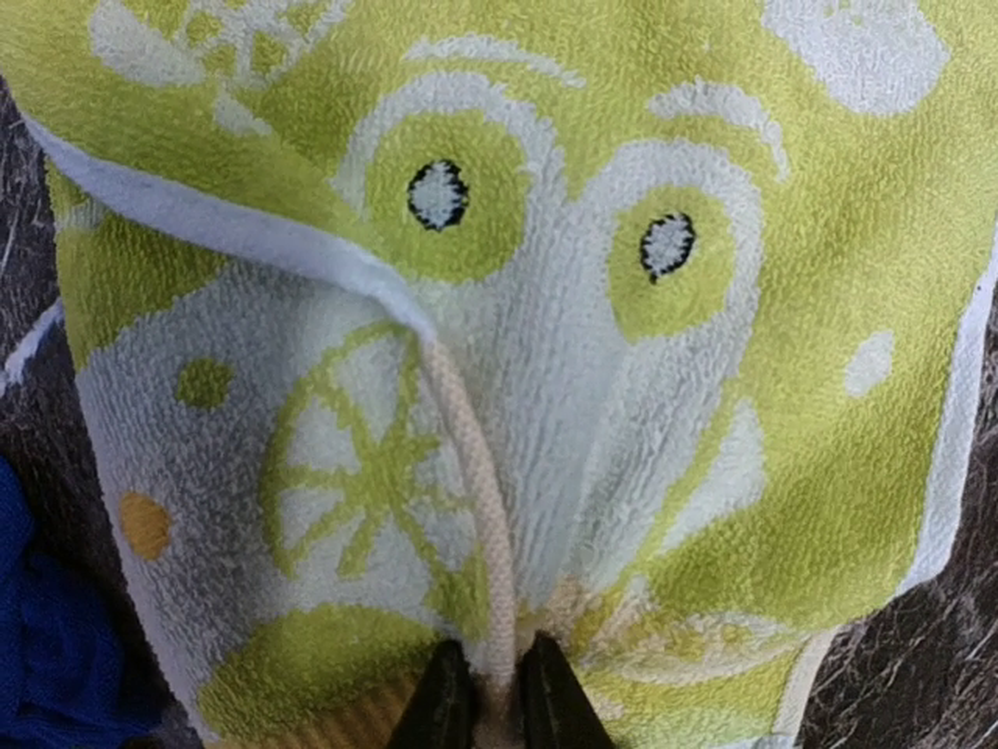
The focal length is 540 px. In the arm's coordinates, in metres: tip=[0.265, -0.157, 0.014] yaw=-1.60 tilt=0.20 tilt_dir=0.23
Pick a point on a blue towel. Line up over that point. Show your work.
Blue towel: pixel (60, 623)
Where the gripper would land: (498, 660)
Gap right in the image ≈ -0.105 m
Gap up in the image ≈ -0.002 m
Image right, in the arm's axes = (cos(yaw), sin(yaw)) = (cos(-1.60), sin(-1.60)) = (-0.029, -1.000)
Image up, in the arm's axes = (-sin(yaw), cos(yaw)) = (1.000, -0.029)
Move = gap right × image right + gap up × image up = -0.105 × (-0.029, -1.000) + (-0.002) × (1.000, -0.029) = (0.001, 0.105) m
New position = tip + move = (0.265, -0.157) + (0.001, 0.105) = (0.266, -0.052) m
Distance to move = √(0.001² + 0.105²) = 0.105 m
Lined up to begin with (within 0.02 m)? 0.105 ≥ 0.02, so no
